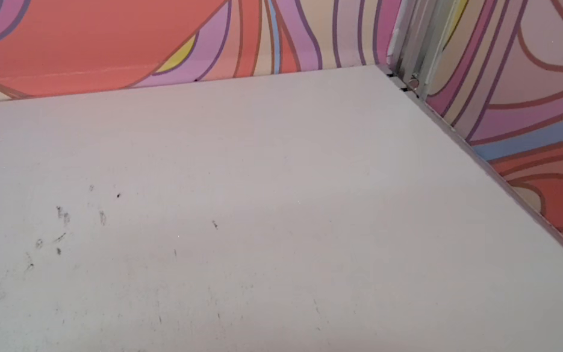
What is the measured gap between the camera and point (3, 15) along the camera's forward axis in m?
0.34

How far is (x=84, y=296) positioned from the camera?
206 millimetres

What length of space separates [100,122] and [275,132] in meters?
0.15

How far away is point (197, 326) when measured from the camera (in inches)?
7.94

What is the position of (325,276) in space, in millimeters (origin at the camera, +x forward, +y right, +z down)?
(237, 23, 54)

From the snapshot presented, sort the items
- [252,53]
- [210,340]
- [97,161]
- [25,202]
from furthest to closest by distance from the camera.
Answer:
1. [252,53]
2. [97,161]
3. [25,202]
4. [210,340]

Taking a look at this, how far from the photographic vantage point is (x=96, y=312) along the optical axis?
0.20 metres

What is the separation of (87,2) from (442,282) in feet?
1.17

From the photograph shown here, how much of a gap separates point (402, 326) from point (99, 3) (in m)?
0.35

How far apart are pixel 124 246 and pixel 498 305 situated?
21.2 cm

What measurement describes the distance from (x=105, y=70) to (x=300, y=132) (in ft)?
0.69

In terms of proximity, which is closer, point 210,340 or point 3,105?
point 210,340

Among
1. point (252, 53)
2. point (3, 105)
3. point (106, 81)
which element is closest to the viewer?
point (3, 105)

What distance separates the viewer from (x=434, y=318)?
22.5cm

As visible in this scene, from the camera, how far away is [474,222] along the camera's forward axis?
0.28 meters

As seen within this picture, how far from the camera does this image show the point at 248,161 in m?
0.31

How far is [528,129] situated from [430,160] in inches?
3.97

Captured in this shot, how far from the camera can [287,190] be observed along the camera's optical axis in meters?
0.29

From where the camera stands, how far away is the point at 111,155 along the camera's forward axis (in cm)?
29.8

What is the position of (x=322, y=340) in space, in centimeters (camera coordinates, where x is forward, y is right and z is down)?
(20.6, 1.9, 7.8)

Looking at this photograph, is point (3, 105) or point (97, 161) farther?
point (3, 105)

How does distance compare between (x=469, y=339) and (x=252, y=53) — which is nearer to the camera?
(x=469, y=339)

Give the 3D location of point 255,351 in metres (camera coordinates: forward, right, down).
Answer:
(0.197, -0.014, 0.081)
